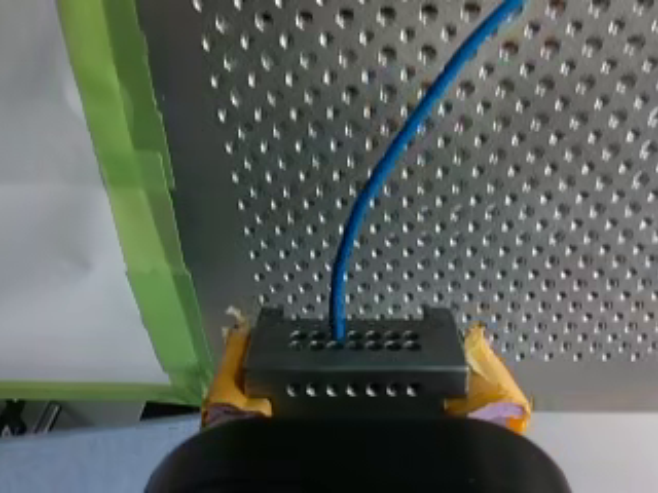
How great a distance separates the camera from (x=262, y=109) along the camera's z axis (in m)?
0.345

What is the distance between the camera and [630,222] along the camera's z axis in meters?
0.366

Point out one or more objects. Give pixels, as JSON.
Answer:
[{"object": "blue cable", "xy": [383, 169]}]

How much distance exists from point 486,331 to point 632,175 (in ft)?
0.476

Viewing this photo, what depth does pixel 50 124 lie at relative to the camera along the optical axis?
14.23 inches

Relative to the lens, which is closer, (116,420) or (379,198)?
(379,198)

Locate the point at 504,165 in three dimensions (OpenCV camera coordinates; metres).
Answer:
(0.099, -0.046, 0.349)

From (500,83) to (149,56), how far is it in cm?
18.3

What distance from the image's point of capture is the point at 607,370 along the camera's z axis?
0.449 metres

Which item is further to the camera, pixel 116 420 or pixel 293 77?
pixel 116 420

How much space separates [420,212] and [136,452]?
32.7 centimetres

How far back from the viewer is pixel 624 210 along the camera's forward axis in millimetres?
361

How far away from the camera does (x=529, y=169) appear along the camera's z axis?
0.350 meters

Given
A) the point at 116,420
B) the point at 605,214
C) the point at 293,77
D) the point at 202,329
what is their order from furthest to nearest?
the point at 116,420 → the point at 202,329 → the point at 605,214 → the point at 293,77

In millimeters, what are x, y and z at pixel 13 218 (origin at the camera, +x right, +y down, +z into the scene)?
(-206, -18, 412)

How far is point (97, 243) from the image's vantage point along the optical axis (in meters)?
0.412

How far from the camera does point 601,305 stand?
410 millimetres

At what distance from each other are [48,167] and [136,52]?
0.337 feet
